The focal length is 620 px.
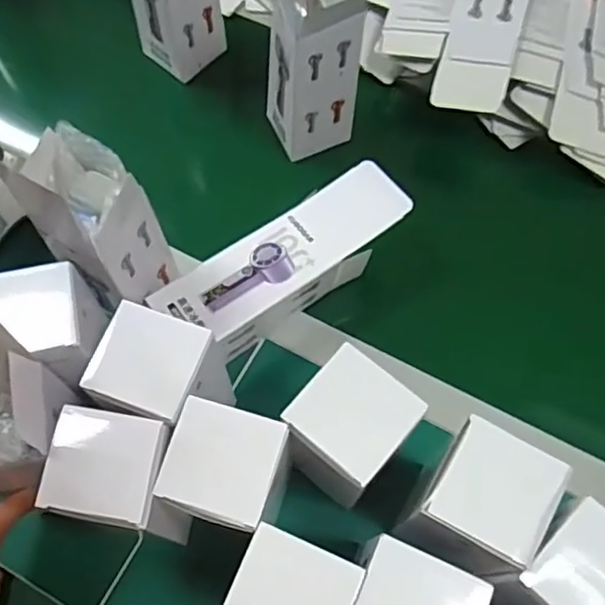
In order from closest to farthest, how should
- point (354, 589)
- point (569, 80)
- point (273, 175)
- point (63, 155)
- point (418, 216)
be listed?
1. point (354, 589)
2. point (63, 155)
3. point (569, 80)
4. point (418, 216)
5. point (273, 175)

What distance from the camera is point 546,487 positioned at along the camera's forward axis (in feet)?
1.26

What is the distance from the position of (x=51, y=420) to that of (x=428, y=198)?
513 millimetres

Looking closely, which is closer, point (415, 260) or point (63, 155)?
point (63, 155)

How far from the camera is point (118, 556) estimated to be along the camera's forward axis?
511mm

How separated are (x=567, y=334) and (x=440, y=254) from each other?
0.17 metres

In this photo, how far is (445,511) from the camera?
0.38 metres

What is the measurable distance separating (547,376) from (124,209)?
1.756 feet

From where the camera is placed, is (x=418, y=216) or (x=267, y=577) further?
(x=418, y=216)

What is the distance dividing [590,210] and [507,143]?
11.3 centimetres

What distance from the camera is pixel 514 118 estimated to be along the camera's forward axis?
27.30 inches

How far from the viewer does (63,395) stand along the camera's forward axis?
1.377 feet

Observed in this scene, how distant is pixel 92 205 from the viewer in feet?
1.55

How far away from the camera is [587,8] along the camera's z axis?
0.70m

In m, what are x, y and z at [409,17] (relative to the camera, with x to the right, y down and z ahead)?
(0.112, -0.299, 0.708)

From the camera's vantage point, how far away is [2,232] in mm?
591

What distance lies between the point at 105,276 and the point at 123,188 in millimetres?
73

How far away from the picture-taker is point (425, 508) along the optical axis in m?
0.38

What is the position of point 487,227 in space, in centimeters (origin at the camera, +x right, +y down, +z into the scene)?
(21.3, -8.3, 74.9)

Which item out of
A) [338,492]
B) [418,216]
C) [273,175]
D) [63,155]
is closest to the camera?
[63,155]

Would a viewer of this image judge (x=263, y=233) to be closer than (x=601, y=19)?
Yes

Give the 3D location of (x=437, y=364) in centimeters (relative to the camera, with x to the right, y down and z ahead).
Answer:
(16.7, 8.0, 78.3)
